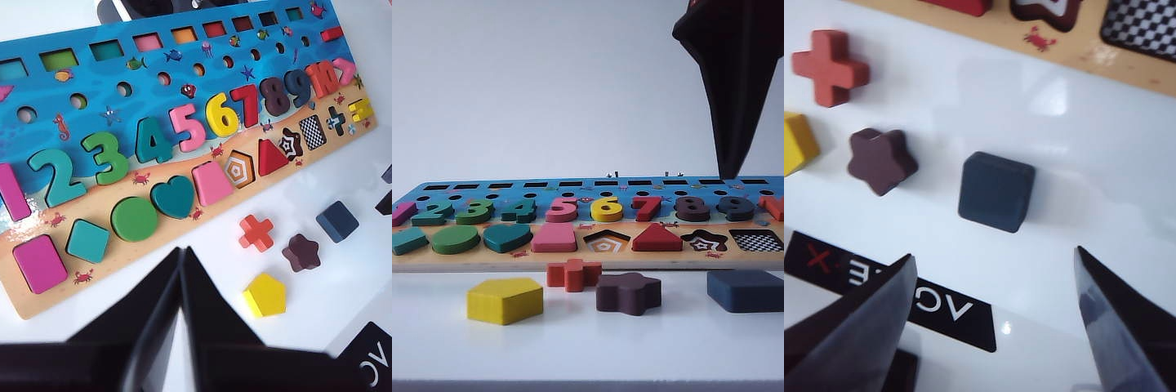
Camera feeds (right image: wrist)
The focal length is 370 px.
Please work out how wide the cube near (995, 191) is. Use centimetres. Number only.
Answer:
3.3
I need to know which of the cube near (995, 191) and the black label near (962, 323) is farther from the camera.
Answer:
black label
